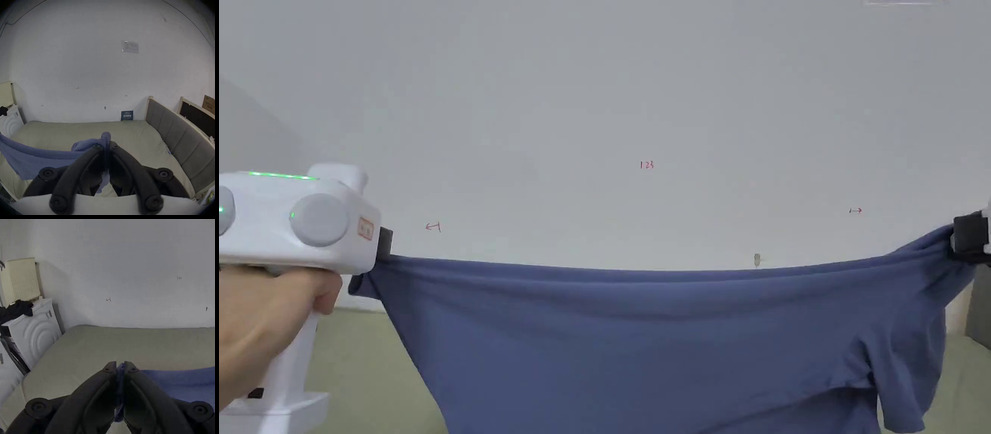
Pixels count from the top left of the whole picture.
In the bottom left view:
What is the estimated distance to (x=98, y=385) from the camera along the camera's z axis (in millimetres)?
76

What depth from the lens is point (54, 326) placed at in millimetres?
1133

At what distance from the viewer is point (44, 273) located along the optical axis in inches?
42.08

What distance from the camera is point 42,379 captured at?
613mm

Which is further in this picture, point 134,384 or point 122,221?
point 122,221

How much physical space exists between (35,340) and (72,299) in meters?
0.561

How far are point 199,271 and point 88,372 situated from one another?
1.166 meters

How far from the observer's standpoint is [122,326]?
1122 mm

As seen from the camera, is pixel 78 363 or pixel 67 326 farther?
pixel 67 326

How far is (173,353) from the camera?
668 mm

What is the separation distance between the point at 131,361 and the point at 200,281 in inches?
34.92

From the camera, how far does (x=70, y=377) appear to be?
0.631 metres

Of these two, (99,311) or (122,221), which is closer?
(122,221)

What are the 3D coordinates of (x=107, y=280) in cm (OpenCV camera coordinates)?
(-1.0, -40.7, 93.9)

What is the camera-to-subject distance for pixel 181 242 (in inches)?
23.23

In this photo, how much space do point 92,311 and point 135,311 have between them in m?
0.438

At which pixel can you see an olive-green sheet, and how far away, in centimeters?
(146, 344), 80.4 centimeters

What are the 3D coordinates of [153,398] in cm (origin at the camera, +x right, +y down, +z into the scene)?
(2.7, 4.5, 5.7)
